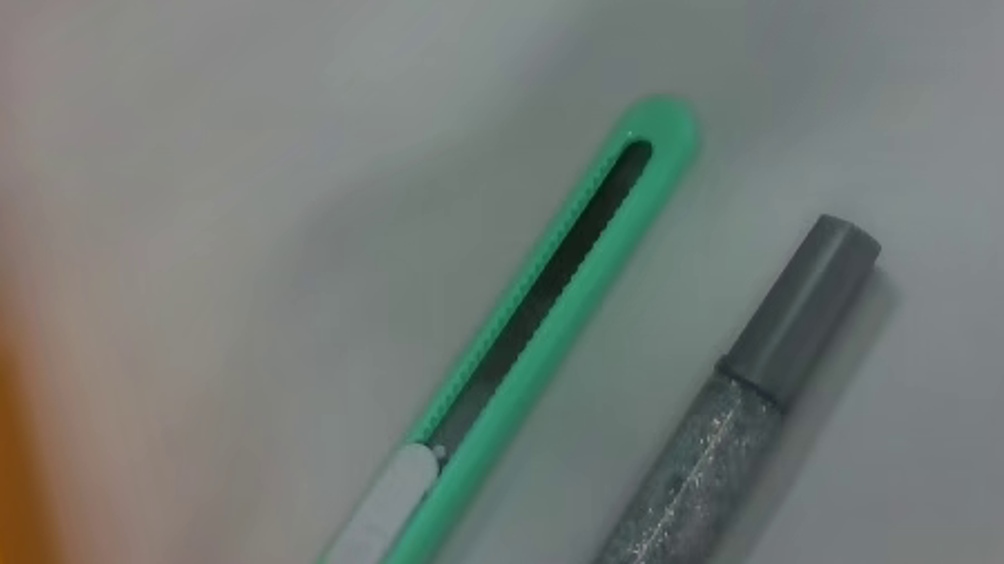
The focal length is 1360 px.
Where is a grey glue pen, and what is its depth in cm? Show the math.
Location: (661, 547)
Edge pixels: (640, 484), (719, 534)
Size in pixels = sqrt((719 - 640)^2 + (534 - 484)^2) = 93 px
True size: about 1.5 cm
Distance = focal length * true size / size in pixels = 1360 * 1.5 / 93 = 21.9 cm
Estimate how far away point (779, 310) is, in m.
0.23
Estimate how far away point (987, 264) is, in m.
0.23
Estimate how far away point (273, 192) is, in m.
0.30
